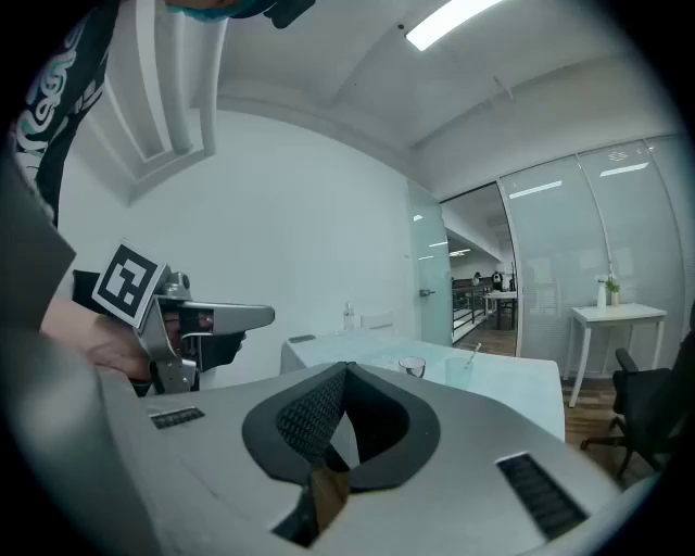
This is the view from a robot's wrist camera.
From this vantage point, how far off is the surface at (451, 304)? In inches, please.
77.4 inches

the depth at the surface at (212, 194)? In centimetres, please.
78.1 centimetres

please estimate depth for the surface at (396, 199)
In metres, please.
1.683 metres

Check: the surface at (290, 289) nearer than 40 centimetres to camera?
no

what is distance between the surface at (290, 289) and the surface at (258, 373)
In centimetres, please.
56.3 centimetres

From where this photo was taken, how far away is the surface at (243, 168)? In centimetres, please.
88.9 centimetres

